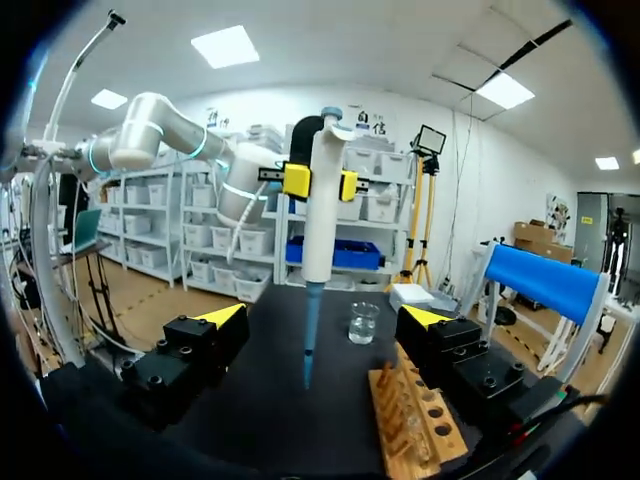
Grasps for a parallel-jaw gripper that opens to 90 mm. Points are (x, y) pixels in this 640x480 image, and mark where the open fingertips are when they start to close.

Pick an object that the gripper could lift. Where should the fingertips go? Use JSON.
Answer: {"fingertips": [[346, 317], [381, 322]]}

